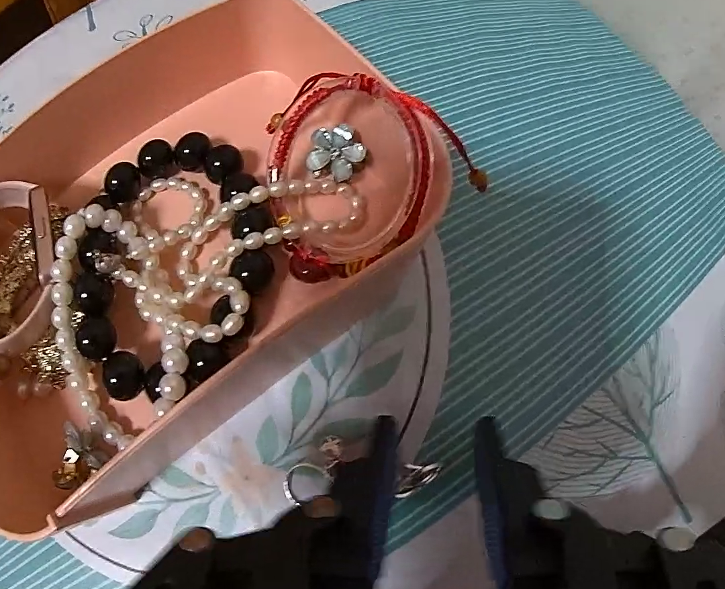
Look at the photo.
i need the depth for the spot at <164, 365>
It's roughly 0.108m from the lens.
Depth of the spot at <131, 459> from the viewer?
0.081m or so.
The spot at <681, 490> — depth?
Depth: 0.125m.
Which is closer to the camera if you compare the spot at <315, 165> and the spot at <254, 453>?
It looks like the spot at <254, 453> is nearer.
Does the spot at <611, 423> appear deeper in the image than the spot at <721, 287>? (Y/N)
N
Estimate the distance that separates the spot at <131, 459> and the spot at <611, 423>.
Roughly 0.161m.
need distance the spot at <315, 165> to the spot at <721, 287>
Around 0.212m.
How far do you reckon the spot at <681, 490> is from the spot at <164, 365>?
Roughly 0.205m in a straight line.
